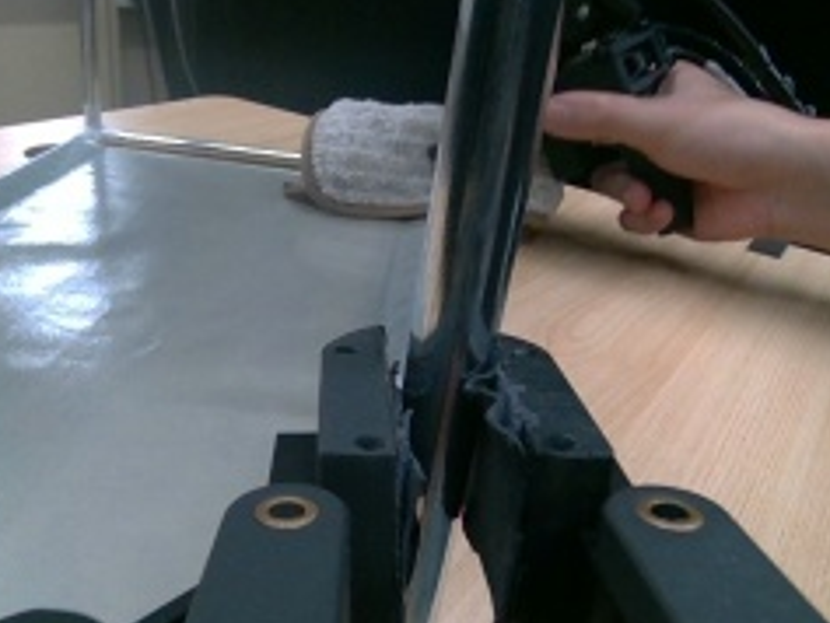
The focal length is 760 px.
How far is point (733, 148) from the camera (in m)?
0.378
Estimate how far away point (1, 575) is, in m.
0.206
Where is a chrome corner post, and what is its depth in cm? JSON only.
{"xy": [520, 22], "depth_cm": 7.6}
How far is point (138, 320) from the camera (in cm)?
33.6
